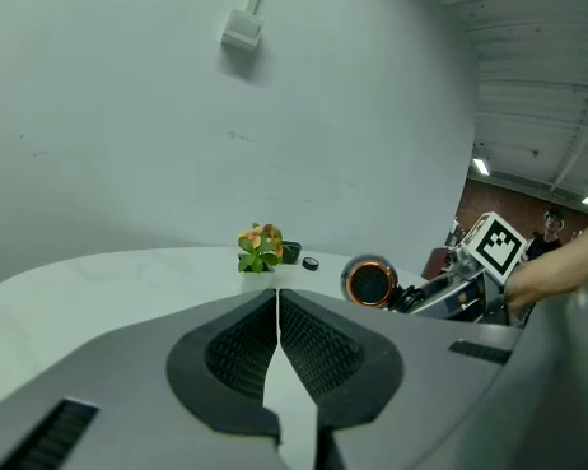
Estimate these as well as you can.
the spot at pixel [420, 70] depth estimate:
0.61m
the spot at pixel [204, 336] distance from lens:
0.07m
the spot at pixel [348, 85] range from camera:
0.49m
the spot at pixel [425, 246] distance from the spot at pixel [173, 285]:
1.48m
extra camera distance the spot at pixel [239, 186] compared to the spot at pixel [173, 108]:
0.16m
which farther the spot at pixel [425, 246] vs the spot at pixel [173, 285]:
the spot at pixel [425, 246]
